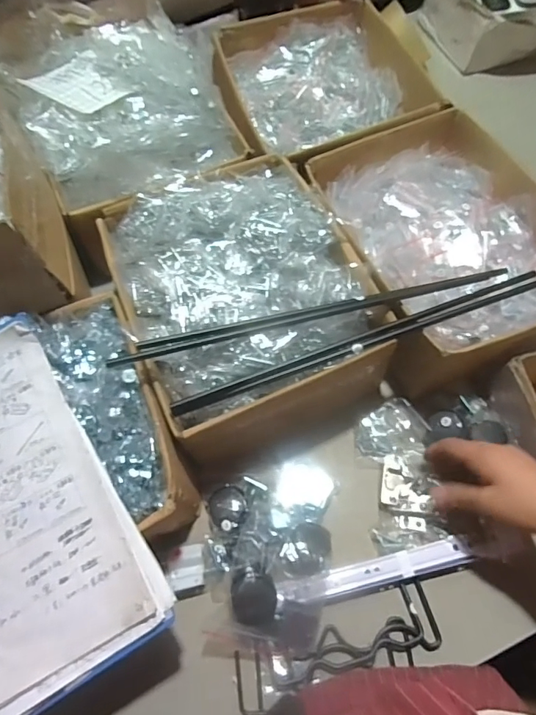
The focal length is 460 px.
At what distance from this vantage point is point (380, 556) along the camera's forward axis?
1.578 feet

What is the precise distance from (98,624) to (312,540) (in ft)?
0.68

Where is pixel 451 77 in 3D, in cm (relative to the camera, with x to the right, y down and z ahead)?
(35.1, -53.7, 87.6)

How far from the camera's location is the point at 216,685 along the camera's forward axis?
52.5cm

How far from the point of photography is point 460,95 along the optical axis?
0.88m

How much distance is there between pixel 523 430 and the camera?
19.41 inches

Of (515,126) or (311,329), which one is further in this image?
(515,126)

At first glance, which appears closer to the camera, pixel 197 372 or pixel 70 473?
pixel 70 473

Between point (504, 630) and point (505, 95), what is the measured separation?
35.01 inches

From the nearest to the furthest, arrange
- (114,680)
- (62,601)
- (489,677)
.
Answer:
1. (62,601)
2. (489,677)
3. (114,680)

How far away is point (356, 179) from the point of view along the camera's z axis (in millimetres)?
613

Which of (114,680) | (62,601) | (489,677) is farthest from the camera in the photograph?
(114,680)

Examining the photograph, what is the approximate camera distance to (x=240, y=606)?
1.407ft

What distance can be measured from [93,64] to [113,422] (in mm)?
502

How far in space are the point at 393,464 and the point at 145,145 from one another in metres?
0.49

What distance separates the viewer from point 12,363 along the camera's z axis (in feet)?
1.40

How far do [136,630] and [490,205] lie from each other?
0.63 m

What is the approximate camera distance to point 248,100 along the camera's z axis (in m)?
0.73

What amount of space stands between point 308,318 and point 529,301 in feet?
0.92

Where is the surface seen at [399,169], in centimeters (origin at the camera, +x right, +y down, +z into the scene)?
(17.7, -25.3, 61.5)

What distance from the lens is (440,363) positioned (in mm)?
475

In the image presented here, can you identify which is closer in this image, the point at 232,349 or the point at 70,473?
the point at 70,473

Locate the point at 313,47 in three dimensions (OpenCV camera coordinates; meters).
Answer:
(0.077, -0.529, 0.780)
